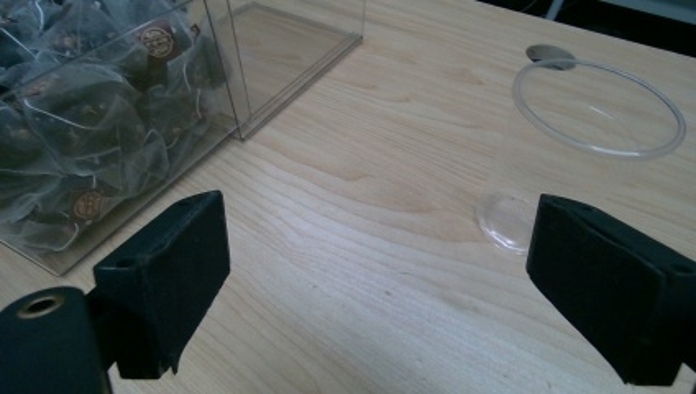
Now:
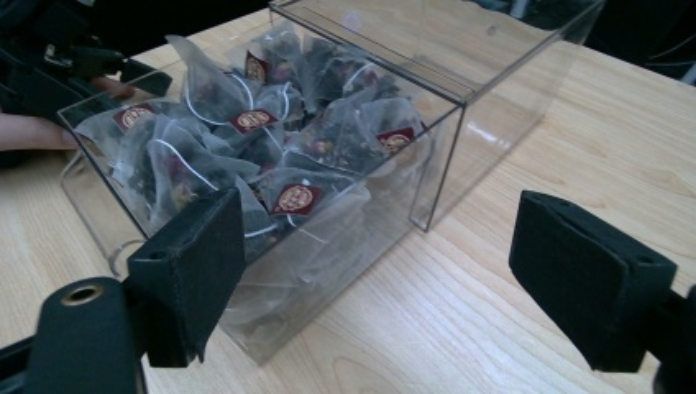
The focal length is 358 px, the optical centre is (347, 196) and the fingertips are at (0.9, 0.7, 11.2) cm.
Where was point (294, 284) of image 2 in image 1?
[62, 175]
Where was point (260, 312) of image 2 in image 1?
[29, 208]
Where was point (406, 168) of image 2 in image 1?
[169, 60]
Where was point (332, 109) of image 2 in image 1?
[71, 4]
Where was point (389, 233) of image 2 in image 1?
[200, 144]
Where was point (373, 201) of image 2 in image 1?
[146, 97]
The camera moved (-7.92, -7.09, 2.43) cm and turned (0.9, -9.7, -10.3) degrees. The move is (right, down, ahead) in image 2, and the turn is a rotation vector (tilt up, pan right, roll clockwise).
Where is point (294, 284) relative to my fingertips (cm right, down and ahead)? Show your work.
Match in image 1: (62, 175)
Lens distortion: small
Corrected for the turn = (62, 175) rotated by (-0.9, 9.7, 10.3) degrees = (157, 142)
Disparity in y = 142 - 284 = -142 px
Pixels from centre = 142 - 196 = -54 px
Depth = (focal length × move down - pixels from centre × move ahead) / disparity = (358 × (-7.09) - (-54) × 2.43) / (-142) = (-2538.22 - (-131.22)) / (-142) = -2407 / (-142) = 17.0 cm
Right of the camera = (x - centre x) × depth / focal length = (294 - 347) × 17.0 / 358 = -2.5 cm
Down from the camera = (y - centre y) × depth / focal length = (284 - 196) × 17.0 / 358 = 4.2 cm
Offset = (right, down, depth) - fingertips = (-2.5, 4.2, 17.0) - (0.9, 0.7, 11.2) = (-3.4, 3.5, 5.8) cm
Between the fingers? no
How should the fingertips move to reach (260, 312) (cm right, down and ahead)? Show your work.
Match in image 1: (29, 208)
Lens distortion: small
Corrected for the turn = (29, 208) rotated by (-0.9, 9.7, 10.3) degrees = (126, 167)
Disparity in y = 167 - 312 = -145 px
Pixels from centre = 167 - 196 = -29 px
Depth = (focal length × move down - pixels from centre × move ahead) / disparity = (358 × (-7.09) - (-29) × 2.43) / (-145) = (-2538.22 - (-70.47)) / (-145) = -2467.75 / (-145) = 17.0 cm
Right of the camera = (x - centre x) × depth / focal length = (260 - 347) × 17.0 / 358 = -4.1 cm
Down from the camera = (y - centre y) × depth / focal length = (312 - 196) × 17.0 / 358 = 5.5 cm
Offset = (right, down, depth) - fingertips = (-4.1, 5.5, 17.0) - (0.9, 0.7, 11.2) = (-5.0, 4.8, 5.8) cm
Between the fingers? no
